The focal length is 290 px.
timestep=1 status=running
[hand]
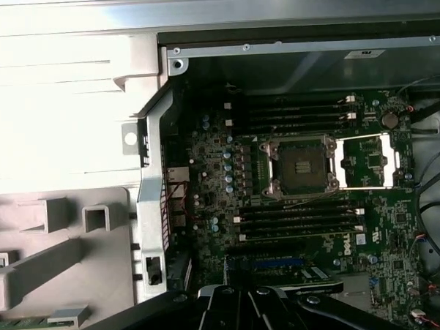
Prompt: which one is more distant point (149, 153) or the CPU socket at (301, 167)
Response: CPU socket at (301, 167)

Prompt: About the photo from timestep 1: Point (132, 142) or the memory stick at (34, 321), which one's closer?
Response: point (132, 142)

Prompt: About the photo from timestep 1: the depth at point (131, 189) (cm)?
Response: 37.1

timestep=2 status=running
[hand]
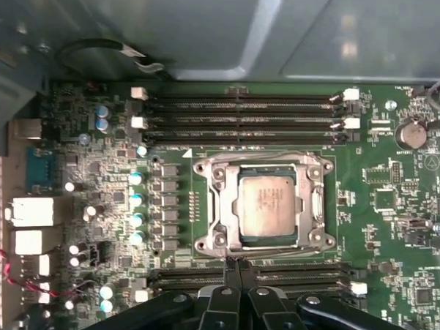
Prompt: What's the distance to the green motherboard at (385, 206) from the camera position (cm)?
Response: 22.1

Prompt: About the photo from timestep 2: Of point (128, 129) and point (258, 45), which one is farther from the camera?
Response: point (128, 129)

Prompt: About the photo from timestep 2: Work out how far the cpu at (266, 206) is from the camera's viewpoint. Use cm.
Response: 20.7

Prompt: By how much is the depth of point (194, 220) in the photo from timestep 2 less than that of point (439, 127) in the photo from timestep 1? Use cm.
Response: 16.7

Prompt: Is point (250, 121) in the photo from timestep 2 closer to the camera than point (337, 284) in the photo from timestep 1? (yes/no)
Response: yes

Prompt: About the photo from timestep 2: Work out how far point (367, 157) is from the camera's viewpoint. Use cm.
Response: 22.2

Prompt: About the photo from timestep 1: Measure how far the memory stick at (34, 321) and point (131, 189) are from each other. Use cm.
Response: 19.7

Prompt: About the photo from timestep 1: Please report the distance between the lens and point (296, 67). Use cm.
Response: 27.8

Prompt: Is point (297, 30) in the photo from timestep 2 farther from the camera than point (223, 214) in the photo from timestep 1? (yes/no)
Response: no

